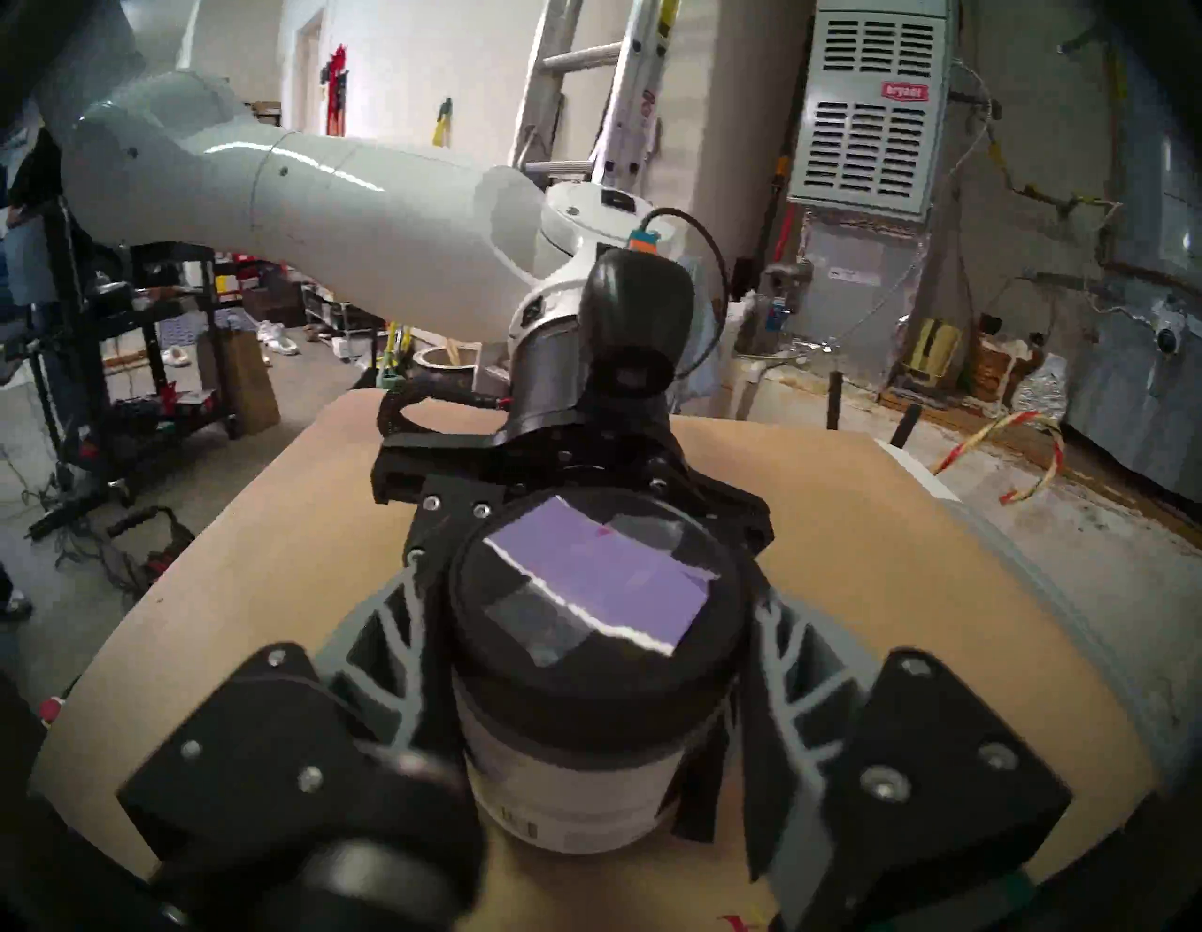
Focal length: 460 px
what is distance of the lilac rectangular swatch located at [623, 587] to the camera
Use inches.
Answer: 3.9 inches
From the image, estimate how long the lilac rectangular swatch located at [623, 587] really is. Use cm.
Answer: 4.9 centimetres
